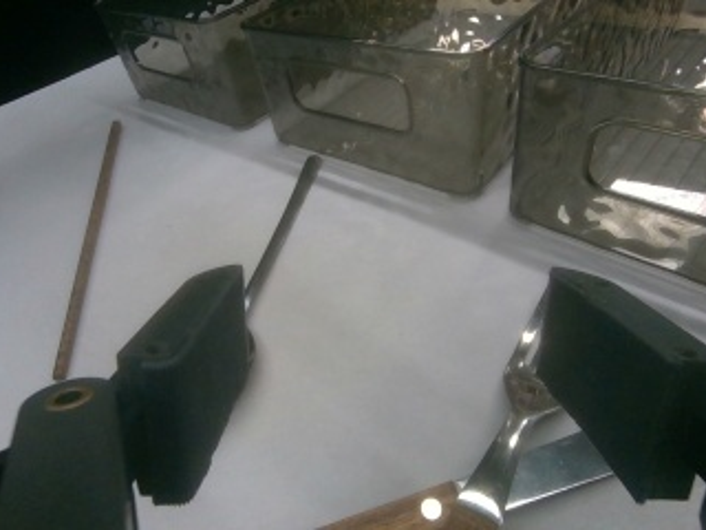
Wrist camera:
How far is the surface at column 605, row 67 from me, looking through this camera? Answer: 26.6 centimeters
How far is the surface at column 25, row 224 from where the picture was taken? Answer: 30.0 centimeters
the depth at the surface at column 431, row 268? Answer: 22.2 centimeters
How far away from the viewer does the surface at column 7, row 122 sit? Answer: 42.3 centimeters
Say which is nearer to the lens: the surface at column 678, row 104 or the surface at column 204, row 186. Answer: The surface at column 678, row 104
Depth of the surface at column 197, row 115 from the viewer? Answer: 37.6 centimeters
